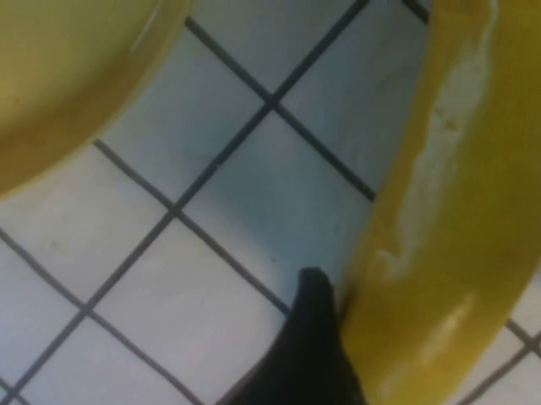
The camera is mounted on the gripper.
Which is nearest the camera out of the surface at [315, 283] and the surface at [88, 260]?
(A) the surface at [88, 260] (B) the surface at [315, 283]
(B)
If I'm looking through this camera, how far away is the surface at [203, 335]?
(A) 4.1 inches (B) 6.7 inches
(B)
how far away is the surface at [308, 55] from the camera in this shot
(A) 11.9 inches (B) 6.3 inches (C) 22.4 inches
(B)
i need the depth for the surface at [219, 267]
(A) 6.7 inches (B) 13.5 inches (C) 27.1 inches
(A)
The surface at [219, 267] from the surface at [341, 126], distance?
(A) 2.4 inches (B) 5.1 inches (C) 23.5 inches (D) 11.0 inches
(A)
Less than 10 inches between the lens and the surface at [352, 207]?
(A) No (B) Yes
(B)
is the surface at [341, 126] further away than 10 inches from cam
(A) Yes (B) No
(B)
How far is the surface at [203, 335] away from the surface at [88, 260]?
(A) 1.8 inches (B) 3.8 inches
(A)
